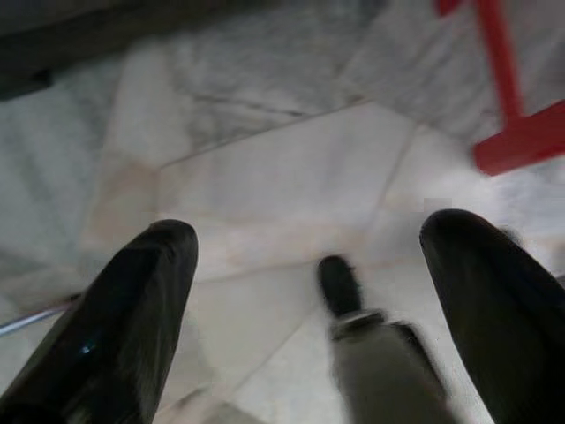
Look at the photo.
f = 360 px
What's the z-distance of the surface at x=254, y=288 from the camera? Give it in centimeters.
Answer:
Around 65.9 centimetres.
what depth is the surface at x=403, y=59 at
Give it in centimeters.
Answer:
Close to 62.2 centimetres.
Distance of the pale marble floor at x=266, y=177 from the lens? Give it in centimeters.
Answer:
It's about 65.1 centimetres away.
